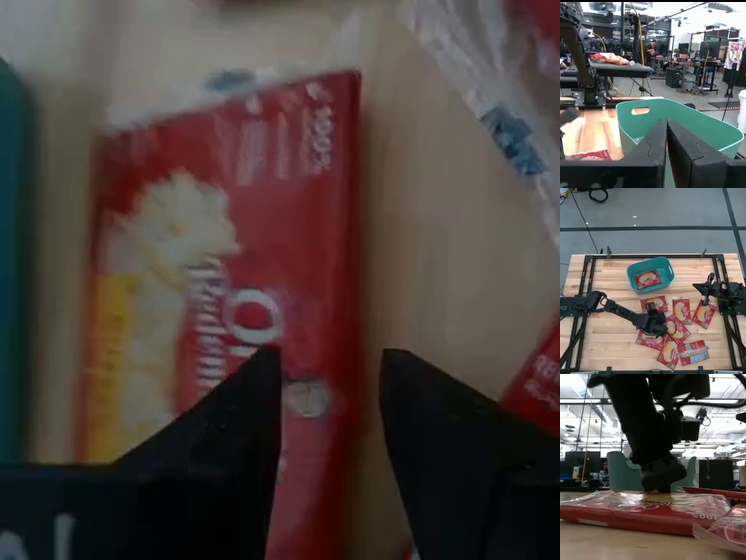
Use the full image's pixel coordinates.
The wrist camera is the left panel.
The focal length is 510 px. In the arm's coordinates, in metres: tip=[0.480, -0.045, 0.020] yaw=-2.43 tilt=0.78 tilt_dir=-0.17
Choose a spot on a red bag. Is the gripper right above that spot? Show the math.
Red bag: pixel (218, 296)
Going straight down, the gripper lands at: (379, 376)
Error right in the image ≈ -0.044 m
Error up in the image ≈ 0.023 m
Image right, in the arm's axes = (cos(yaw), sin(yaw)) = (cos(-2.43), sin(-2.43)) = (-0.757, -0.653)
Image up, in the arm's axes = (-sin(yaw), cos(yaw)) = (0.653, -0.757)
Move = error right · image right + error up · image up = -0.044 · (-0.757, -0.653) + 0.023 · (0.653, -0.757) = (0.048, 0.011) m
Target = tip + move = (0.480, -0.045) + (0.048, 0.011) = (0.528, -0.034) m
Length of the move = √(0.048² + 0.011²) = 0.049 m
Lined up (within 0.02 m)? 0.049 ≥ 0.02, so no
